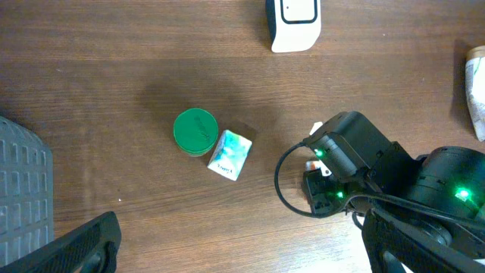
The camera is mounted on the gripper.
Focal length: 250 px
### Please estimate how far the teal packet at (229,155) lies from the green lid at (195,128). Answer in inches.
3.3 in

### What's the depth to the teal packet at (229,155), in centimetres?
41.7 cm

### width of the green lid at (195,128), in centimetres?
6.6 cm

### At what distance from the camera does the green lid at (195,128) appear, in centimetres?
36.3 cm

